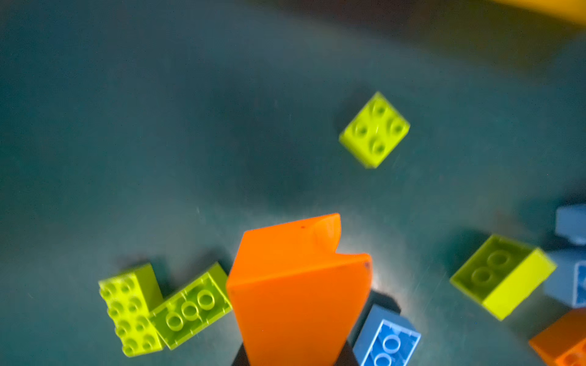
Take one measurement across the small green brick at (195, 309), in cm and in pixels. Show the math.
True size ≈ 3.3 cm
Edges: (181, 289), (207, 325)
Apparent size = √((207 − 181)² + (325 − 289)²) = 44 px
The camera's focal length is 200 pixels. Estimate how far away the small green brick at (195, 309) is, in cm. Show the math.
Depth = focal length × true size / apparent size = 200 × 3.3 / 44 = 15.0 cm
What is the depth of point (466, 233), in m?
0.164
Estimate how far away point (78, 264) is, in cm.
18.0
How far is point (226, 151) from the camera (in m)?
0.162
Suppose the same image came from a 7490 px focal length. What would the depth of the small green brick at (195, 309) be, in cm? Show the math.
Depth = focal length × true size / apparent size = 7490 × 3.3 / 44 = 561.8 cm
